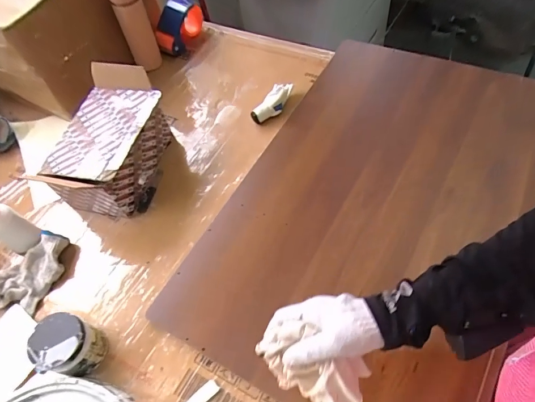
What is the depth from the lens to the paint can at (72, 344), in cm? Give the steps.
Opposite edges: (26, 345), (108, 345)
True span across the view ≈ 12.7 cm
Apparent span = 108 − 26 = 82 px
Focal length ≈ 350 px
Depth = focal length × true span / apparent span = 350 × 12.7 / 82 = 54.2 cm
